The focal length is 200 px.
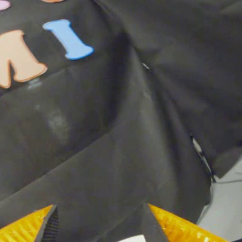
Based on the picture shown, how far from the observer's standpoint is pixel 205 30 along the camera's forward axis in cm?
76.3

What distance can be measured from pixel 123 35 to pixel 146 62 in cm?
23.3

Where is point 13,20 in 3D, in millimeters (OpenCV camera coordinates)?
(-480, -550, 702)

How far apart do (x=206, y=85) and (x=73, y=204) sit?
84.1 centimetres

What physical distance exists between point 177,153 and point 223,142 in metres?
0.279

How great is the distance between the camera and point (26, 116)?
0.657 meters

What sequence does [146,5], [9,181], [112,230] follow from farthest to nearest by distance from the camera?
[146,5] → [112,230] → [9,181]

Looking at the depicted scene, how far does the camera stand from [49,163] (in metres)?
0.661

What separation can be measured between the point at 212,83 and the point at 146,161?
1.735 ft

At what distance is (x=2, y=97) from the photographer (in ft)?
2.037

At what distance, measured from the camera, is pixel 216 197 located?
853 millimetres

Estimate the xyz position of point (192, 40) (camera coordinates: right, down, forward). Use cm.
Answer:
(34.6, -43.9, 82.1)

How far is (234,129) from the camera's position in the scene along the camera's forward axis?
2.909 feet

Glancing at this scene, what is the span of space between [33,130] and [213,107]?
829 mm

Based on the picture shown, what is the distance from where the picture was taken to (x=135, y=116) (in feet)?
3.023

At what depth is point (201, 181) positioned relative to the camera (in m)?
0.957

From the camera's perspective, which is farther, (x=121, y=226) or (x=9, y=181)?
(x=121, y=226)

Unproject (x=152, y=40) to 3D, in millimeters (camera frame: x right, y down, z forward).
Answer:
(170, -471, 921)

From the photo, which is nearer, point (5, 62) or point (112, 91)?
point (5, 62)

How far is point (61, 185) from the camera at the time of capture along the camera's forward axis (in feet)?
2.159

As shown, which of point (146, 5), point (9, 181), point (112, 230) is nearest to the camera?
point (9, 181)

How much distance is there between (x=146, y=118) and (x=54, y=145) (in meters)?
0.450

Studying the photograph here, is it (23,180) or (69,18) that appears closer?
(23,180)
